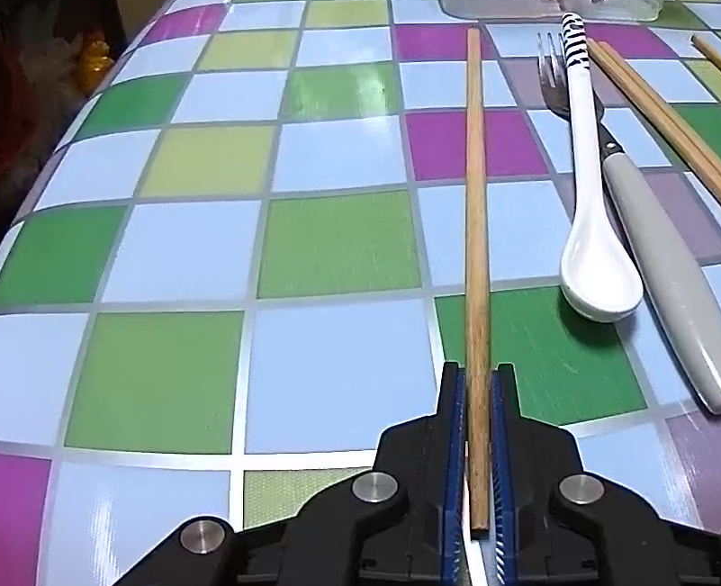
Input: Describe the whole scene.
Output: A black gripper with blue-lined jaws is positioned around a wooden stick over a surface with a colourful checked pattern. To the right lie a spoon, a fork and more wooden sticks. Part of a clear container is visible at the top edge, and the upper left corner is dark.
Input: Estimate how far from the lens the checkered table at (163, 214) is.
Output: About 7.3 inches.
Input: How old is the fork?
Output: Can't tell from the photo.
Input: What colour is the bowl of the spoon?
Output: The bowl of the spoon is white.
